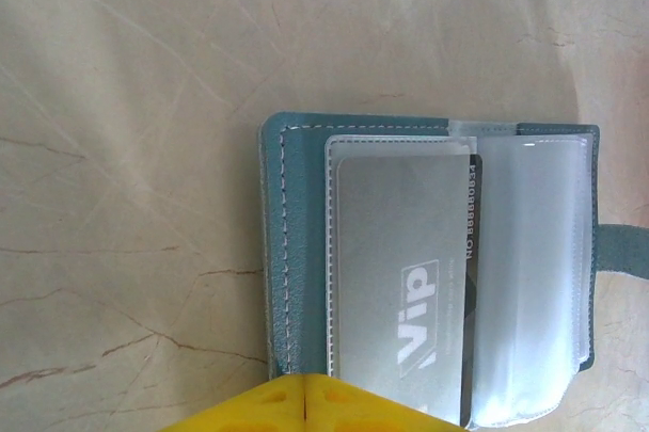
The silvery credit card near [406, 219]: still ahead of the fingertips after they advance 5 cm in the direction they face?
nope
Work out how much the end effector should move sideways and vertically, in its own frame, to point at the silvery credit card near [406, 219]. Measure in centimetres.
The gripper should go 2.5 cm right and 3.1 cm up.
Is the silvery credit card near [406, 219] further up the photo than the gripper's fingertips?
Yep.
